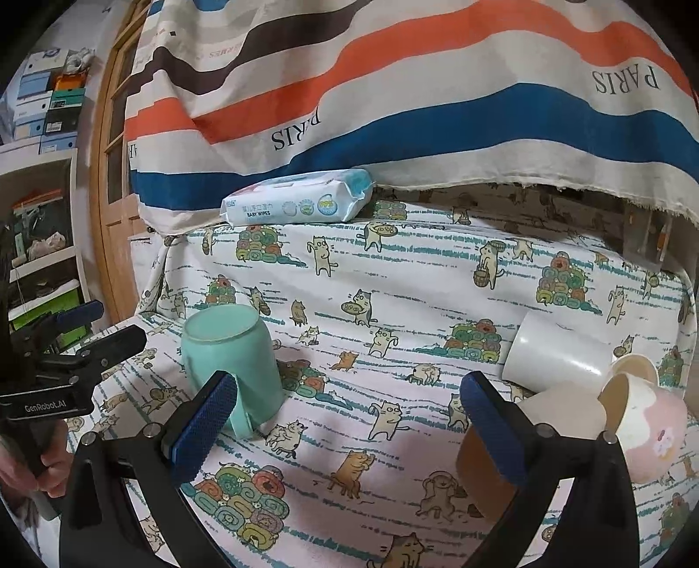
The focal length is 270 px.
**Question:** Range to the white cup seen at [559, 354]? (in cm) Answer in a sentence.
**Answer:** Seen from the camera, the white cup seen at [559, 354] lies at a depth of 19.2 centimetres.

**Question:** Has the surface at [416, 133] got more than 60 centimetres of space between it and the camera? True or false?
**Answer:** False.

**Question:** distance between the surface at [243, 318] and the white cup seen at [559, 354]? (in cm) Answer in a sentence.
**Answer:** From the surface at [243, 318] to the white cup seen at [559, 354] it is 29.3 centimetres.

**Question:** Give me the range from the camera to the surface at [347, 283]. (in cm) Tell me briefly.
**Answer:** The depth of the surface at [347, 283] is 33.3 centimetres.

